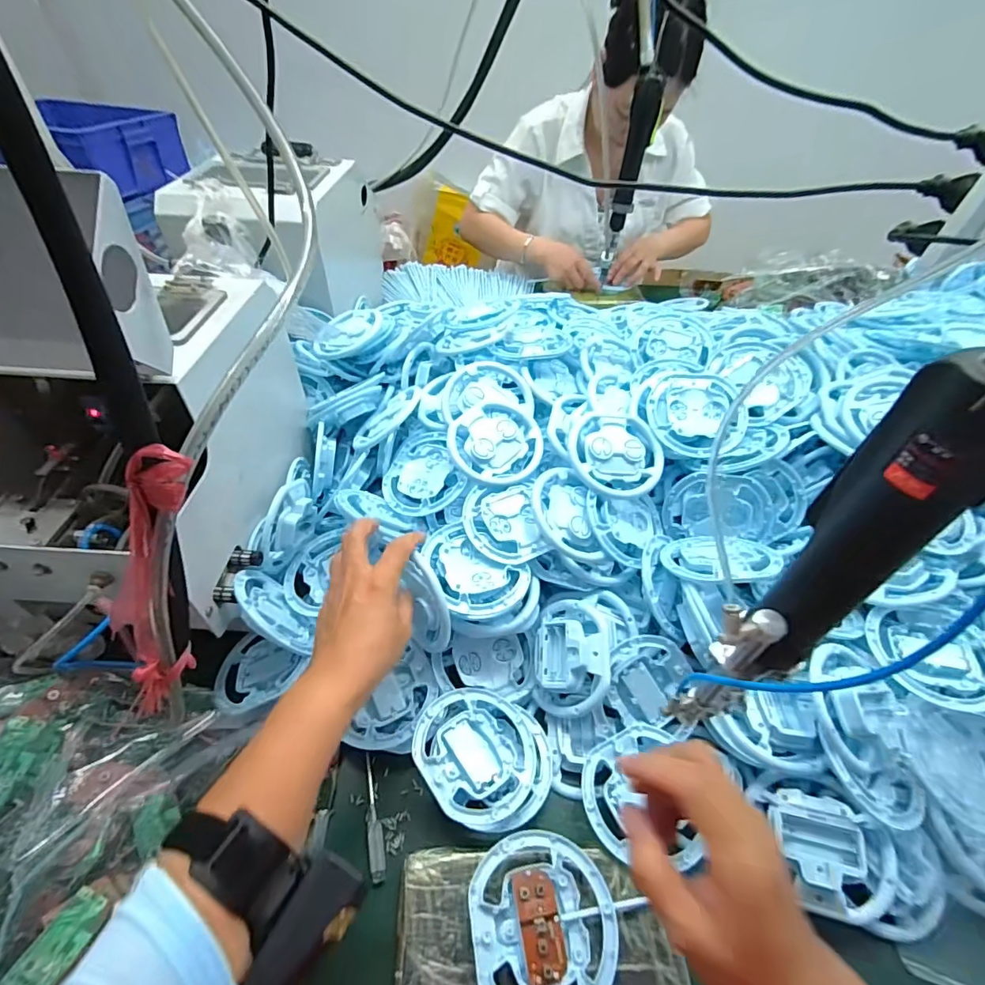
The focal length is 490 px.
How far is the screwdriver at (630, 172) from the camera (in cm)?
83.3
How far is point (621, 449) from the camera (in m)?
0.527
